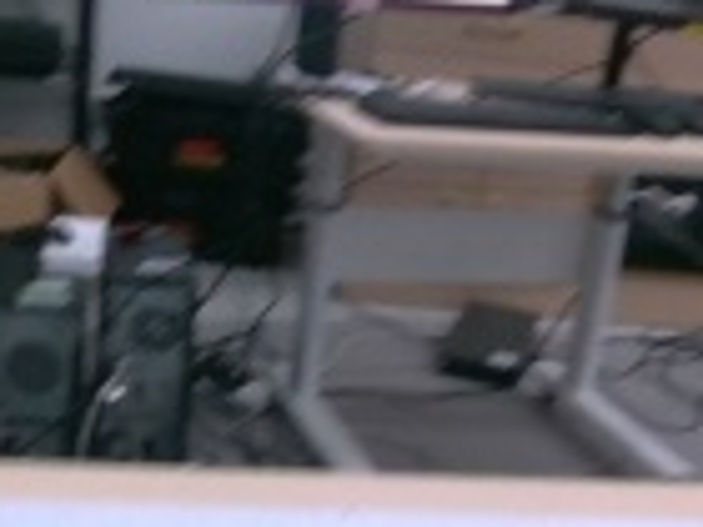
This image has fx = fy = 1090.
**Question:** Along the viewing direction, how far away is the surface at (213, 163)?
**Answer:** Around 2.89m.

**Question:** Along the viewing direction, how far away is the surface at (253, 268)?
**Answer:** Around 2.97m.

**Question:** Along the viewing direction, how far away is the surface at (17, 388)?
**Answer:** Around 1.57m.

**Question:** Along the viewing direction, how far away is the surface at (384, 138)?
**Answer:** Around 1.52m.

